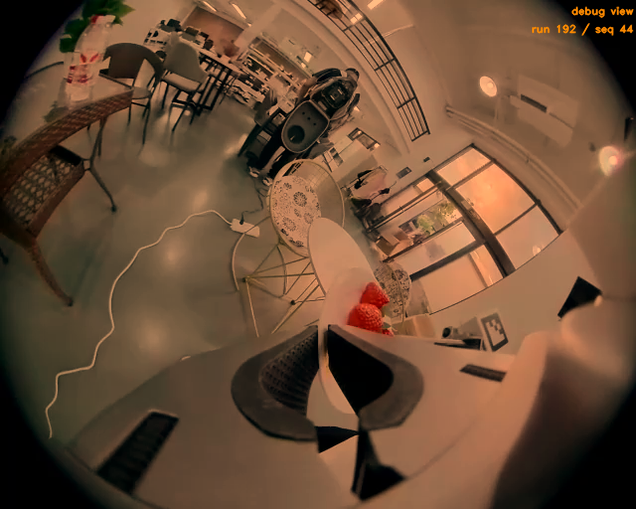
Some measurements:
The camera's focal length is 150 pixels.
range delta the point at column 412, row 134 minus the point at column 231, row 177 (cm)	246.4
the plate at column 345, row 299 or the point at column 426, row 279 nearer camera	plate at column 345, row 299
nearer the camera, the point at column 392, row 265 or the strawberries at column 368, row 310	strawberries at column 368, row 310
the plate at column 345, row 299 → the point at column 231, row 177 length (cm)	161.3
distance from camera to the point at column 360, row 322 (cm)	12.4
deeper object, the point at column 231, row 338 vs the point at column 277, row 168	point at column 277, row 168
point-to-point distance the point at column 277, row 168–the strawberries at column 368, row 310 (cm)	188.7
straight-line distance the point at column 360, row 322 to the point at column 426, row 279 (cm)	401.5
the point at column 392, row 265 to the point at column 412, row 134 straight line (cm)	547.0
